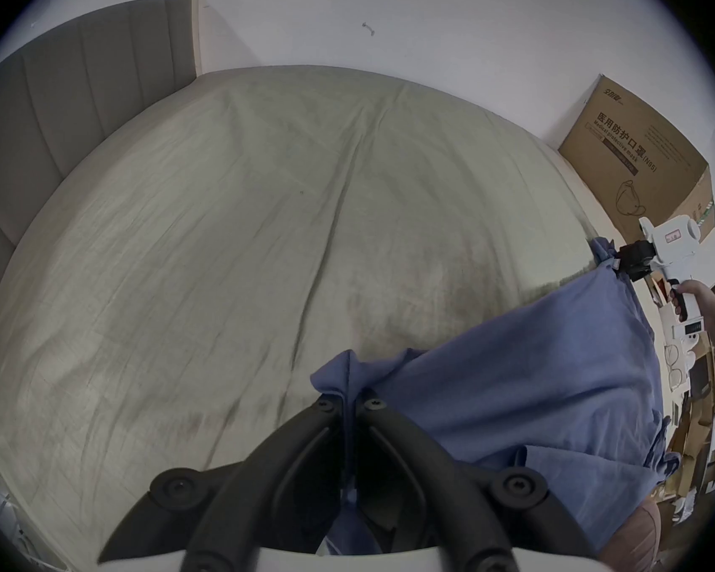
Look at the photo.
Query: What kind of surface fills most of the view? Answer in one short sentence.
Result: It is a wide surface covered with a wrinkled, pale greyish-green sheet, like a bed.
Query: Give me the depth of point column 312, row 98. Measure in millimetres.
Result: 351
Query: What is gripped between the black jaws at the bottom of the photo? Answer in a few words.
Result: A piece of blue fabric
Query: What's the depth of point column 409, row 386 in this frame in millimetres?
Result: 137
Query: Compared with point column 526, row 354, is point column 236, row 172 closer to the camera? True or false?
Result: False
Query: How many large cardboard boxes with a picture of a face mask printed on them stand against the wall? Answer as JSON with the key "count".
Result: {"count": 1}
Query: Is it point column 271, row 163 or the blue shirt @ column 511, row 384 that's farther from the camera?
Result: point column 271, row 163
